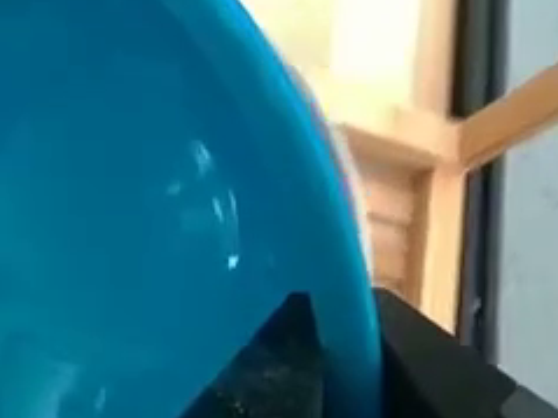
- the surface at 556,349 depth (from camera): 1.376 m
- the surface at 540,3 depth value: 1.620 m
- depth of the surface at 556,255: 1.438 m
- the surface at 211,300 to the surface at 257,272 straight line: 0.013 m
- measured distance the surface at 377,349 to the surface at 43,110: 0.081 m
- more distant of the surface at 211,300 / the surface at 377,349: the surface at 211,300
